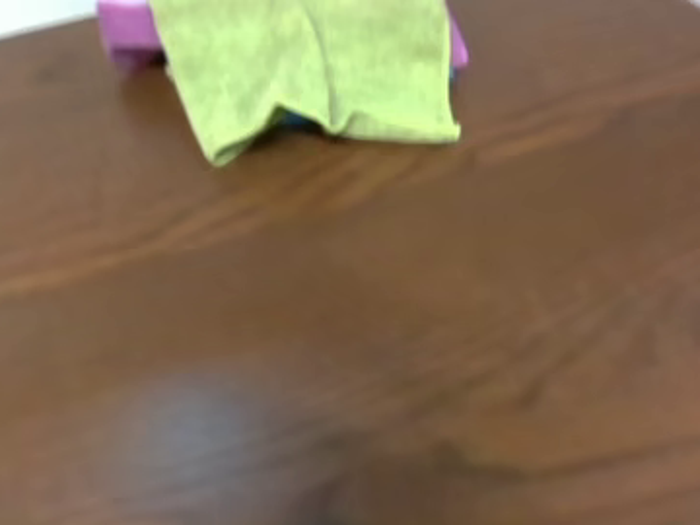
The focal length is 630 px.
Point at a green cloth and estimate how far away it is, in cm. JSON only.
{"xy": [341, 61], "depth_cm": 45.7}
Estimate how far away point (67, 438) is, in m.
0.334
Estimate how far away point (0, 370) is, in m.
0.364
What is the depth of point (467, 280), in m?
0.376
